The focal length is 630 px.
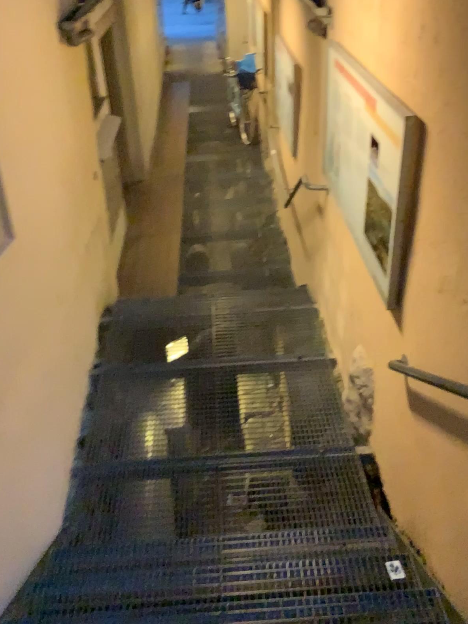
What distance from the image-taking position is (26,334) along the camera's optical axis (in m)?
3.14

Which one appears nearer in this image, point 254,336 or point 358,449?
point 358,449

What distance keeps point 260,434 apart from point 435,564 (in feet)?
5.03

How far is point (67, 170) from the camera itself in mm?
4118

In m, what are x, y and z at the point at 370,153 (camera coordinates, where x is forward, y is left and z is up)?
(3.16, -0.68, 0.80)

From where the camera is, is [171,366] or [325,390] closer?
[325,390]

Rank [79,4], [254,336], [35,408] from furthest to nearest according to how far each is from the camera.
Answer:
[254,336], [79,4], [35,408]

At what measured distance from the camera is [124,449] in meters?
3.84

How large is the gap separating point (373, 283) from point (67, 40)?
8.21 ft

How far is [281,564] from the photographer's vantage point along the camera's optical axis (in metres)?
2.77

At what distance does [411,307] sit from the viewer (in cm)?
274

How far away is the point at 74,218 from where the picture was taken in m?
4.24

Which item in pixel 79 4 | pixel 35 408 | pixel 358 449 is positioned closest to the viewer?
pixel 35 408

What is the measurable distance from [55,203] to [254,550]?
7.46ft

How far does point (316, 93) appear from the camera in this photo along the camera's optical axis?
4.65m

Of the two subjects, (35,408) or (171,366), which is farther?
(171,366)

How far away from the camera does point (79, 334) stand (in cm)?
429

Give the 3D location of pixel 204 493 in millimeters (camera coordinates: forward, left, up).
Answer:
(3481, 161, -985)

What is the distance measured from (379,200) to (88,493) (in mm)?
2215

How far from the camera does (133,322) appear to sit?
4.94 m

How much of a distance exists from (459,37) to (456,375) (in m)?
1.15

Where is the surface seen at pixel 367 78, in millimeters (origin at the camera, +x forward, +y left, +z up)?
(3210, -684, 1195)

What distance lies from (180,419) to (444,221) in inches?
89.7
